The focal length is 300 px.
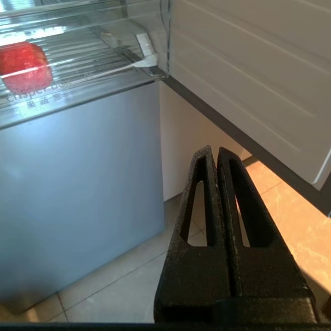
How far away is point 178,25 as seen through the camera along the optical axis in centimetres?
51.0

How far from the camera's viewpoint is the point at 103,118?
0.773m

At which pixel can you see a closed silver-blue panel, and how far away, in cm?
[33, 192], 78.5 cm

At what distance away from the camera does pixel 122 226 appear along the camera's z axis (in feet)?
3.579

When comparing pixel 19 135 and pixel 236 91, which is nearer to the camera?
pixel 236 91

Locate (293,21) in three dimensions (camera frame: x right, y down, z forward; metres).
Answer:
(0.145, -0.163, 0.326)

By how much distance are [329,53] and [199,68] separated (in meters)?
0.240

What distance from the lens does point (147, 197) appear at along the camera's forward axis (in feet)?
3.539

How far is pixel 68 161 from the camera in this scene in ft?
2.589

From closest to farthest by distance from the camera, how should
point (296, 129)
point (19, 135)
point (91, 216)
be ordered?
1. point (296, 129)
2. point (19, 135)
3. point (91, 216)

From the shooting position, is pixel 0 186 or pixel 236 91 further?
pixel 0 186

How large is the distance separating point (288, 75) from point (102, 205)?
0.737m

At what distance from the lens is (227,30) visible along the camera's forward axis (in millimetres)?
419

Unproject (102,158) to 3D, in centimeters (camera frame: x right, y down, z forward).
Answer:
(-17.4, -2.1, 84.6)

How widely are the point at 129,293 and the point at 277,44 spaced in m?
1.027

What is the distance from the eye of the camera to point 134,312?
1.077m

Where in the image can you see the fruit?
[20, 59]

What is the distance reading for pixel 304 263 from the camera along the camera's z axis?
117.9 centimetres

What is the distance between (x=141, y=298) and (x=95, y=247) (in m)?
0.258
